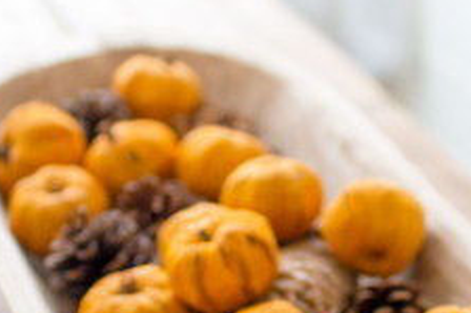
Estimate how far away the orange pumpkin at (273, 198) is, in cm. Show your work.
Edges: (229, 172), (311, 227)
Physical size ≈ 8.0 cm
Apparent size = √((311 - 229)² + (227 - 172)²) = 99 px
Focal length ≈ 1020 px
Distance from the camera = focal length × physical size / apparent size = 1020 × 8.0 / 99 = 82.4 cm
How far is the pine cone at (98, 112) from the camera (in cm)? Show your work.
Edges: (80, 123), (121, 98)
Physical size ≈ 4.7 cm
Apparent size = √((121 - 80)² + (123 - 98)²) = 48 px
Distance from the camera = focal length × physical size / apparent size = 1020 × 4.7 / 48 = 99.9 cm
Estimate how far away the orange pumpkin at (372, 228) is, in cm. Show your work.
Edges: (319, 228), (426, 228)
Physical size ≈ 8.3 cm
Apparent size = 426 - 319 = 107 px
Distance from the camera = focal length × physical size / apparent size = 1020 × 8.3 / 107 = 79.1 cm
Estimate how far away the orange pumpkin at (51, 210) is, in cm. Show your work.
Edges: (13, 233), (92, 174)
Physical size ≈ 8.3 cm
Apparent size = √((92 - 13)² + (233 - 174)²) = 99 px
Distance from the camera = focal length × physical size / apparent size = 1020 × 8.3 / 99 = 85.5 cm
